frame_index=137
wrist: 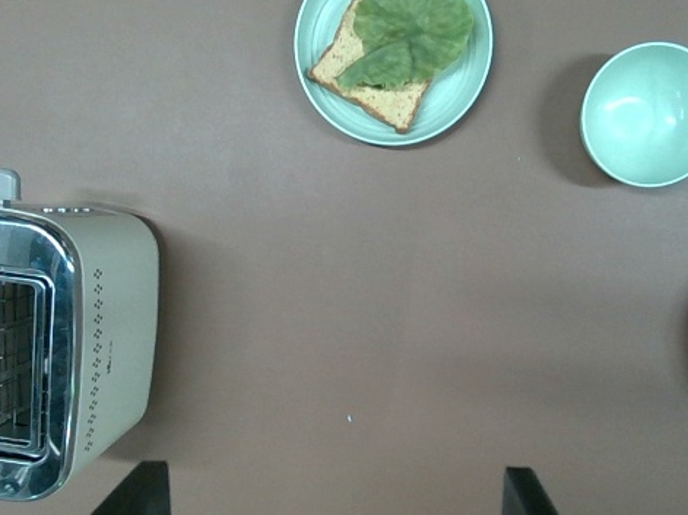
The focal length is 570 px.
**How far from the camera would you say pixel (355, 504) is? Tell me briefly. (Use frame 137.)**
Looks like 0.641 m.

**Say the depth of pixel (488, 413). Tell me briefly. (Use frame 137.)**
I'd estimate 0.617 m.

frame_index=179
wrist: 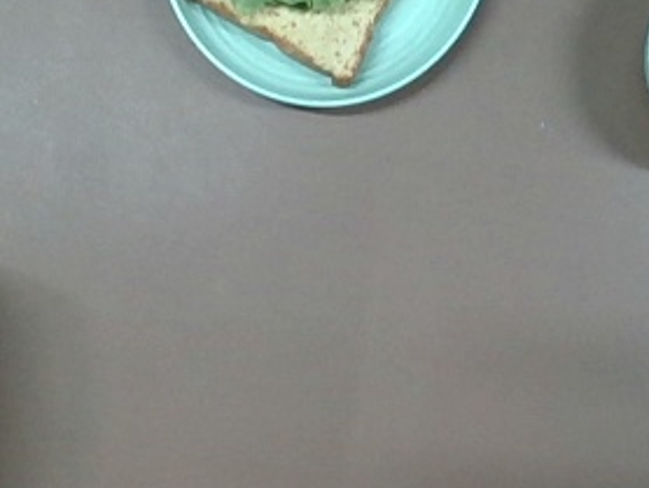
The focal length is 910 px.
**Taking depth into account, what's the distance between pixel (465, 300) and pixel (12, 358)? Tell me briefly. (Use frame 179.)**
Close to 0.302 m.

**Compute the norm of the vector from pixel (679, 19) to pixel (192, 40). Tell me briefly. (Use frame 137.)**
Just about 0.503 m.

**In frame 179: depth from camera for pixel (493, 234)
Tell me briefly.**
Looks like 0.583 m.

